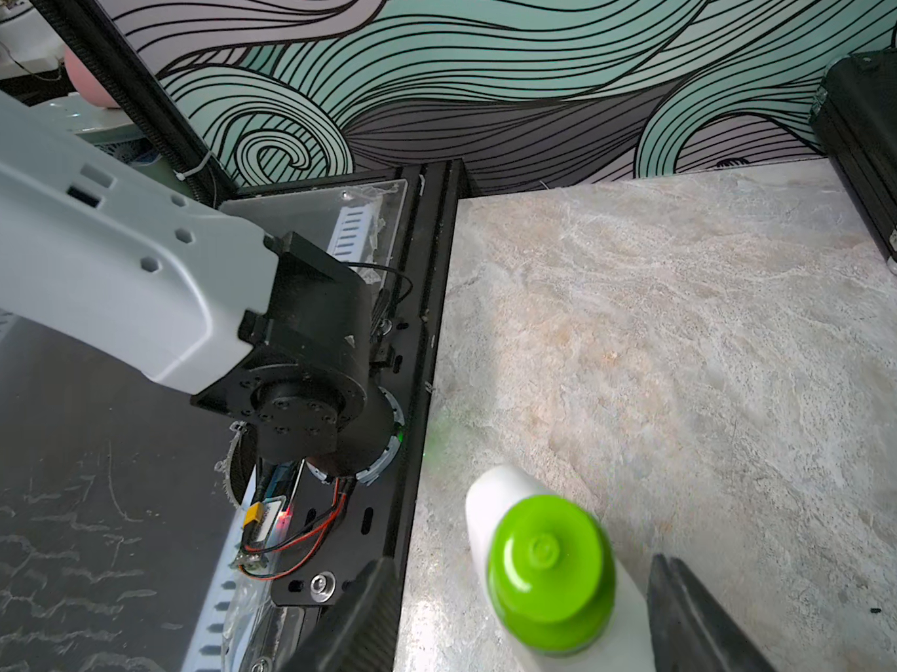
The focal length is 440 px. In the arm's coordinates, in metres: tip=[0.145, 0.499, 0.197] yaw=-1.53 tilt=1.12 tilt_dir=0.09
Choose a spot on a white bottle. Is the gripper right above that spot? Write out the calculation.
White bottle: pixel (565, 600)
Spot straight below the gripper: (517, 584)
Error right in the image ≈ 0.010 m
Error up in the image ≈ -0.003 m
Image right, in the arm's axes = (cos(yaw), sin(yaw)) = (cos(-1.53), sin(-1.53)) = (0.041, -0.999)
Image up, in the arm's axes = (-sin(yaw), cos(yaw)) = (0.999, 0.041)
Move = error right × image right + error up × image up = 0.010 × (0.041, -0.999) + (-0.003) × (0.999, 0.041) = (-0.003, -0.010) m
New position = tip + move = (0.145, 0.499) + (-0.003, -0.010) = (0.142, 0.489) m
Length of the move = √((-0.003)² + (-0.010)²) = 0.010 m
Lined up (within 0.02 m)? 0.010 < 0.02, so yes
